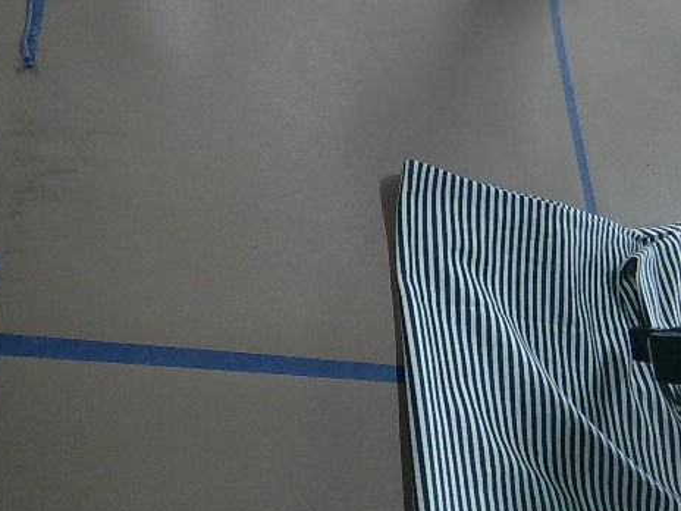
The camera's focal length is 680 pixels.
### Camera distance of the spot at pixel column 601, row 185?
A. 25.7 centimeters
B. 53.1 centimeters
B

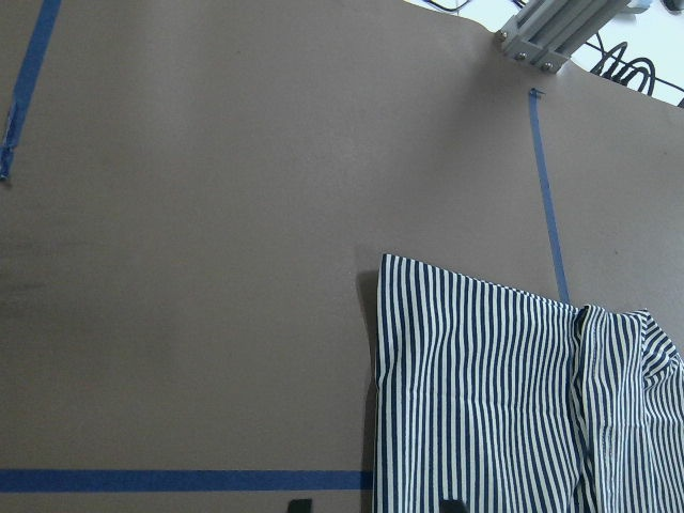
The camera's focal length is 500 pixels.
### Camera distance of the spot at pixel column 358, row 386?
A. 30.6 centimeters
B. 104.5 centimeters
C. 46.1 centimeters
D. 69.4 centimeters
A

